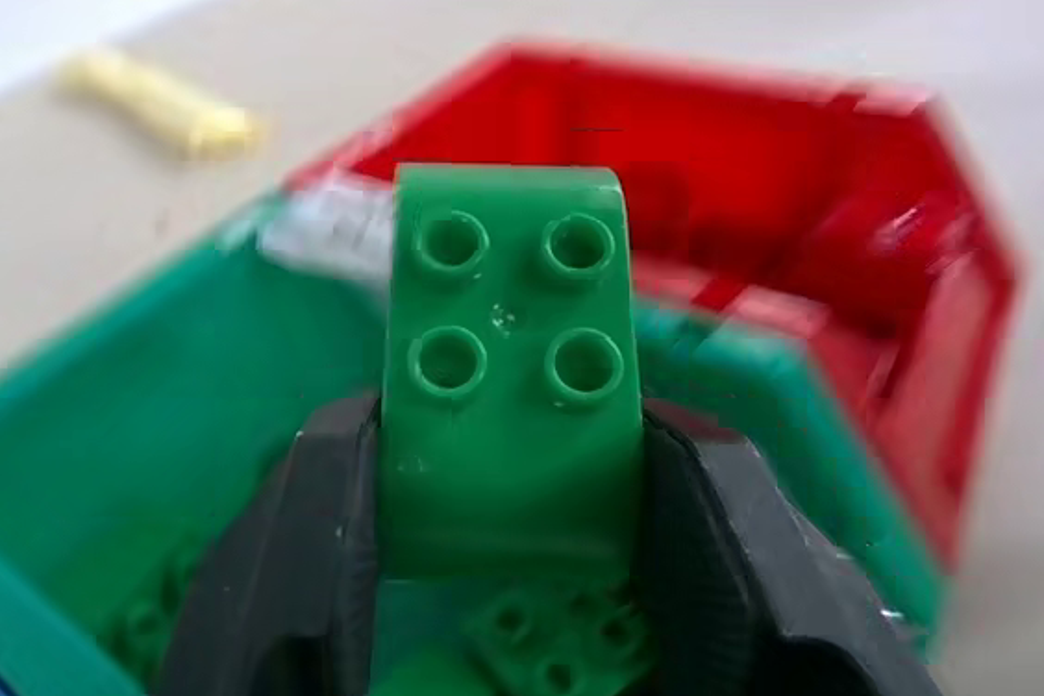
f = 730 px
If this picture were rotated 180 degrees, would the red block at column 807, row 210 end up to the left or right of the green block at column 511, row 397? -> left
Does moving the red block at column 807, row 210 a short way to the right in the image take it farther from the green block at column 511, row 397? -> yes
